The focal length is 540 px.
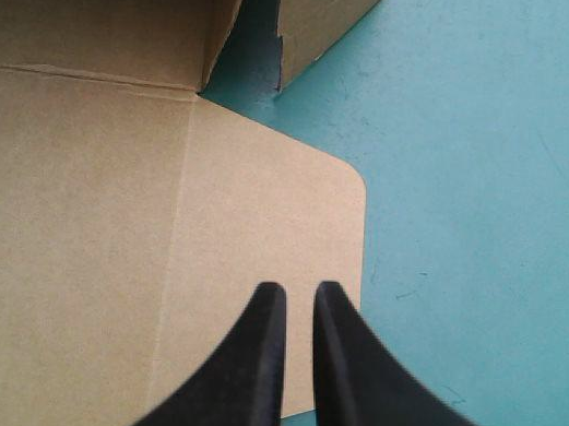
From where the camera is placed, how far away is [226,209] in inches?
11.19

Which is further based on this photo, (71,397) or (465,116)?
(465,116)

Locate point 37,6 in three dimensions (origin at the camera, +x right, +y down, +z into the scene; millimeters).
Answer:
(-135, -113, 292)

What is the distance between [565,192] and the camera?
30.7cm

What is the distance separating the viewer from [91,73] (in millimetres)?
289

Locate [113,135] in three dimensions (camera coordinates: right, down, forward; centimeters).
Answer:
(-9.0, -4.1, 28.5)

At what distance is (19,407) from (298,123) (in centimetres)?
19.4

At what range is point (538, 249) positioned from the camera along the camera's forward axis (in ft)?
0.983

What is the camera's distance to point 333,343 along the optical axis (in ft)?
0.303

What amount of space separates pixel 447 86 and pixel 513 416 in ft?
0.592

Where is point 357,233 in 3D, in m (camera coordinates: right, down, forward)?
(0.039, 0.011, 0.290)

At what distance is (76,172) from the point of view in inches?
11.00

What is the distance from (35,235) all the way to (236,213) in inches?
3.91

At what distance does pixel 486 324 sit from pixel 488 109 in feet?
0.399

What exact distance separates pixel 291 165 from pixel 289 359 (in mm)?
100

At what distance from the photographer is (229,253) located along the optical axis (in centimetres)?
28.1

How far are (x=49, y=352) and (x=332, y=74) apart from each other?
20.4cm

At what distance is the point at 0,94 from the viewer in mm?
282

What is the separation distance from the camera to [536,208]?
0.304 meters
